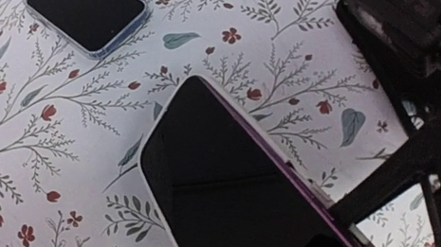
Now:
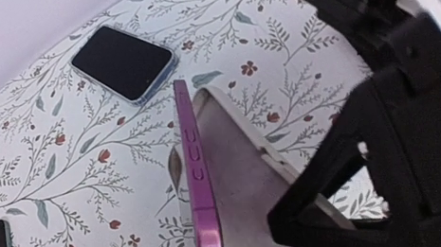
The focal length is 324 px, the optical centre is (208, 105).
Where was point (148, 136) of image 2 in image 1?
[103, 96]
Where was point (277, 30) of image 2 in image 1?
[267, 1]
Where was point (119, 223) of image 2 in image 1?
[58, 196]
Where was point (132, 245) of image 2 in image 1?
[72, 224]
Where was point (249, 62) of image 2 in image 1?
[232, 30]
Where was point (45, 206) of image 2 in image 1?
out of view
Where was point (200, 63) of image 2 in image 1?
[175, 22]
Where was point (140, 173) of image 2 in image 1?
[90, 138]
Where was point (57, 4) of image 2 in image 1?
out of view
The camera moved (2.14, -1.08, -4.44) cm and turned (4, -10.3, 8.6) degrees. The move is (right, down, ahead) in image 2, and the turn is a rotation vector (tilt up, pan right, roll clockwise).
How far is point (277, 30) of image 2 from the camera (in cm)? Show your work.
In image 1: (267, 1)
Lens distortion: too large to triangulate
Depth by eye ~ 32.9 cm
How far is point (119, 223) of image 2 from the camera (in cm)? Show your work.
In image 1: (58, 196)
Lens distortion: too large to triangulate
Depth by eye ~ 27.7 cm
